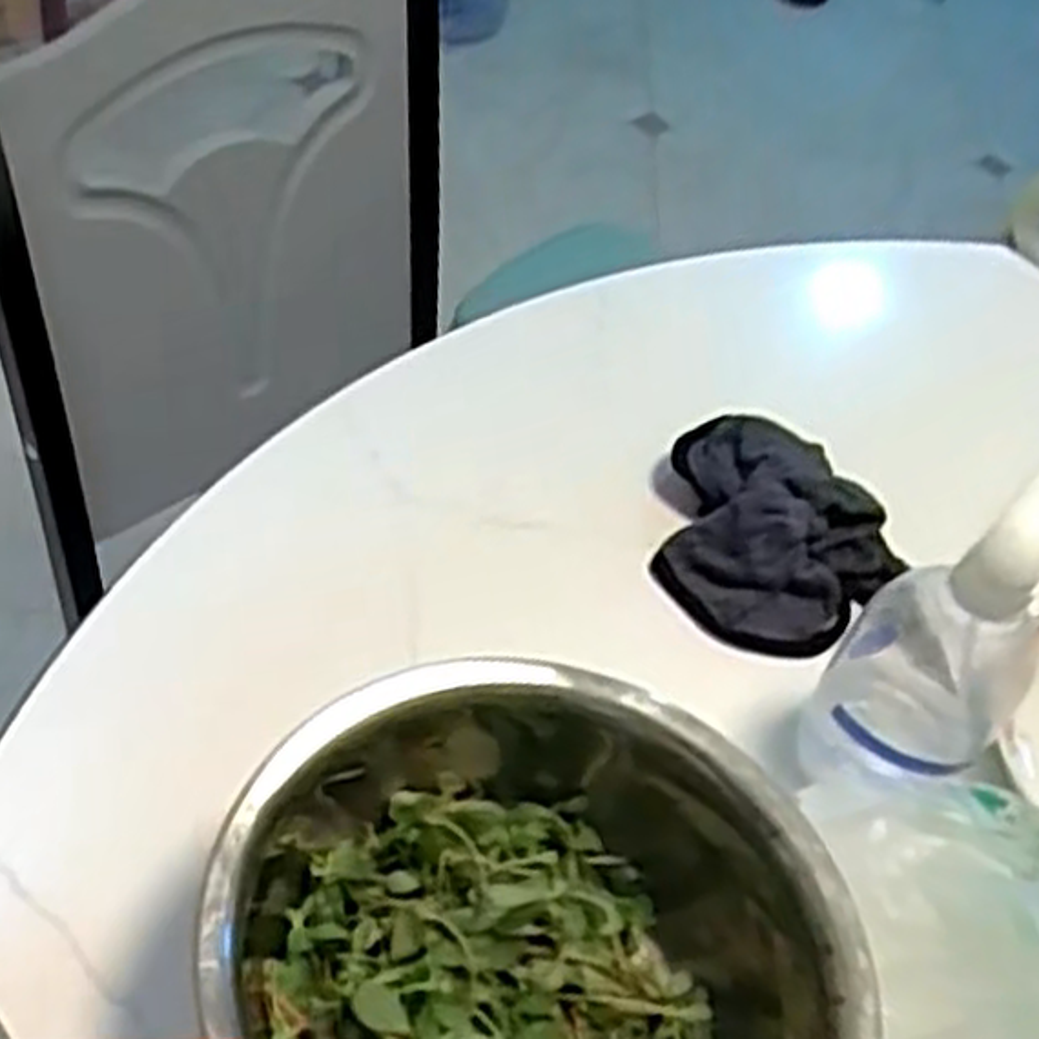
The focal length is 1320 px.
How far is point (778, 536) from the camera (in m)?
0.73
